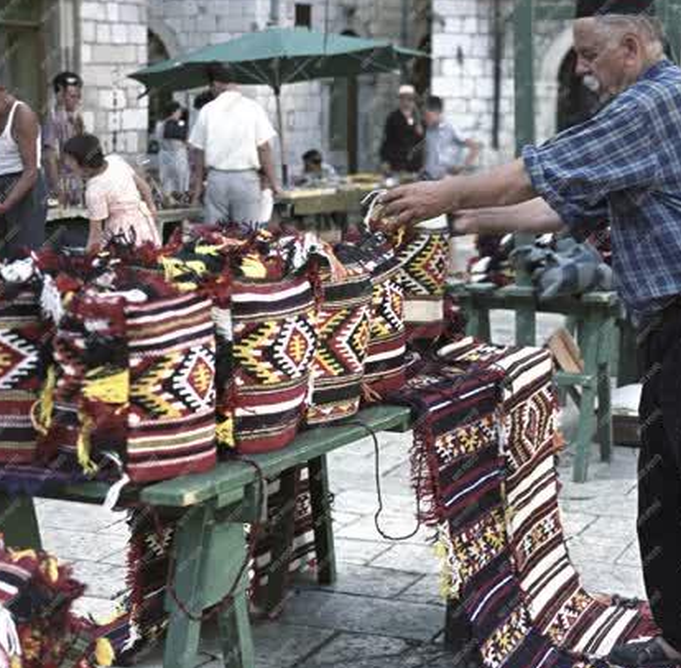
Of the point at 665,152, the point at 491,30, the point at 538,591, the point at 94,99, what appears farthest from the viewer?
the point at 491,30

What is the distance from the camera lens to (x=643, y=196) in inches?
159

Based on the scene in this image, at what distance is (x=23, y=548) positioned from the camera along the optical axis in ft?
12.9

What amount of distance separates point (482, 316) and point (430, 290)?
267 centimetres

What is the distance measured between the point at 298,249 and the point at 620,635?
175 centimetres

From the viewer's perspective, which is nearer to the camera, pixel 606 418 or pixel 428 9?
pixel 606 418

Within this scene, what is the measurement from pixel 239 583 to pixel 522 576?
1228mm

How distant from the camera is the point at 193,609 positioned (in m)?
3.47

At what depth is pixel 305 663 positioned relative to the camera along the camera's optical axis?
472cm

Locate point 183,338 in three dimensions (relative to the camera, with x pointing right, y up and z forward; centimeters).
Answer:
(-32, -1, 326)

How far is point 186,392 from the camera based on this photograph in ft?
10.8

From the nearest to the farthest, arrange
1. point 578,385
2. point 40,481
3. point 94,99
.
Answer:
point 40,481 < point 578,385 < point 94,99

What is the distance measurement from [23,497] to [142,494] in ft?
1.65

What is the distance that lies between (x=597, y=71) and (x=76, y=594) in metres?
1.95

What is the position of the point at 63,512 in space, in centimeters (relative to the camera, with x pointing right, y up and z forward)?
(-110, -71, 640)

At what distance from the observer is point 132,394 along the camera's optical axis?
3234 millimetres

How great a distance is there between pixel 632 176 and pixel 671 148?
160 millimetres

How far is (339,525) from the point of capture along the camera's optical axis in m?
6.38

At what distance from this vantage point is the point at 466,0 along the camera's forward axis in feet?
75.2

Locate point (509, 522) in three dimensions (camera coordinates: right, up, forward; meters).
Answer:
(0.49, -0.54, 4.60)

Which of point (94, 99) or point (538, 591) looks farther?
point (94, 99)

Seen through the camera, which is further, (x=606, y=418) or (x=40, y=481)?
(x=606, y=418)

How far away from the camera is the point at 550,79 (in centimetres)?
2356
